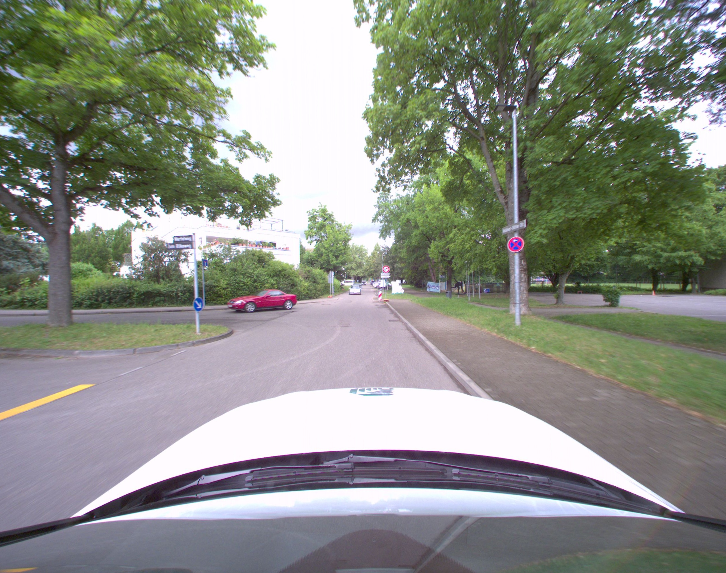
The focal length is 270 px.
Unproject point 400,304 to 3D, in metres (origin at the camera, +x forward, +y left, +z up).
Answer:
(18.72, -2.26, -1.33)

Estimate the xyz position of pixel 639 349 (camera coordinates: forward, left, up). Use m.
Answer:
(4.84, -4.84, -1.14)

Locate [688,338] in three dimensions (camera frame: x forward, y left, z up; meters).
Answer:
(9.17, -10.80, -1.77)

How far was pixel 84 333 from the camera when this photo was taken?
299 inches

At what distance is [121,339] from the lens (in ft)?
22.9

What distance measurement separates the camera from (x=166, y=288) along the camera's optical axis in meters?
17.3

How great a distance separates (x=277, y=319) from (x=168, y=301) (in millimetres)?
9995

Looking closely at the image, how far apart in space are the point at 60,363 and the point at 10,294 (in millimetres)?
17953

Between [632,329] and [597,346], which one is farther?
[632,329]

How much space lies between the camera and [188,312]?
1530 cm

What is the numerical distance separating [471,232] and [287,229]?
22749 mm

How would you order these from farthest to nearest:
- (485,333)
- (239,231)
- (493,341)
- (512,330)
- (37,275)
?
(239,231) > (37,275) > (485,333) > (512,330) > (493,341)

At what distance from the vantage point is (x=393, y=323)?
10.5 m

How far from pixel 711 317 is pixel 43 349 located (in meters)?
25.1

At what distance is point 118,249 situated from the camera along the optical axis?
43.5 m

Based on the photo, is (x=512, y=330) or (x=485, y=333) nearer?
(x=512, y=330)

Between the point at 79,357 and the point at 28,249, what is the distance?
819 inches

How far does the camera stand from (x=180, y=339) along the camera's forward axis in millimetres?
7088

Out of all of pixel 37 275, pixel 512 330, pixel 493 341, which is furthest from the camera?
pixel 37 275

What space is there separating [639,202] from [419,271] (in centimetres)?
5088

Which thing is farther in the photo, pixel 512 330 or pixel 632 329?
pixel 632 329

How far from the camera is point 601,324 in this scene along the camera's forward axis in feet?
40.6

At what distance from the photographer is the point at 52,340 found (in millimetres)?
6770
